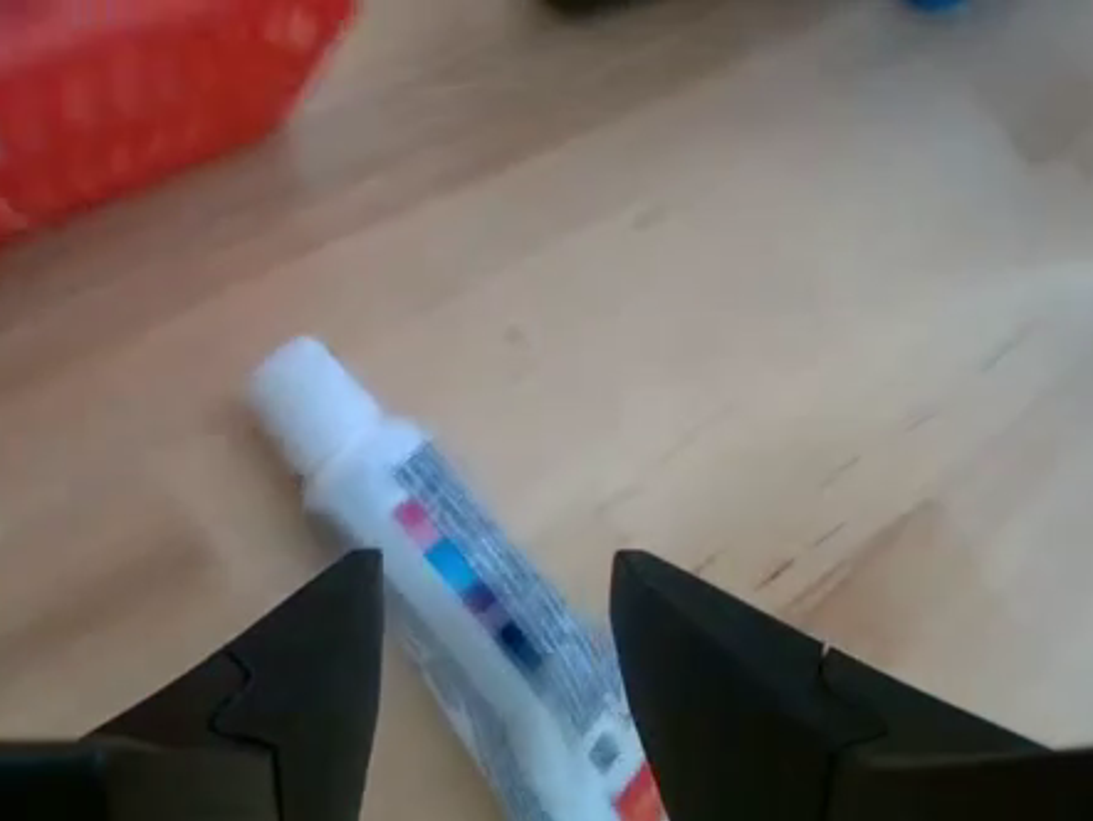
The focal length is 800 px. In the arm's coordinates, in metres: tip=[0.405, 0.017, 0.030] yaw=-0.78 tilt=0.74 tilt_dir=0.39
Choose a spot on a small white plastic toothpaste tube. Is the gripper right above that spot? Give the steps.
Small white plastic toothpaste tube: pixel (458, 636)
Where the gripper would land: (466, 605)
Offset right in the image ≈ 0.000 m
Offset up in the image ≈ -0.004 m
Image right, in the arm's axes = (cos(yaw), sin(yaw)) = (cos(-0.78), sin(-0.78)) = (0.711, -0.703)
Image up, in the arm's axes = (-sin(yaw), cos(yaw)) = (0.703, 0.711)
Move = offset right × image right + offset up × image up = 0.000 × (0.711, -0.703) + (-0.004) × (0.703, 0.711) = (-0.003, -0.003) m
Target = tip + move = (0.405, 0.017) + (-0.003, -0.003) = (0.402, 0.014) m
Length of the move = √((-0.003)² + (-0.003)²) = 0.004 m
Lined up (within 0.02 m)? 0.004 < 0.02, so yes
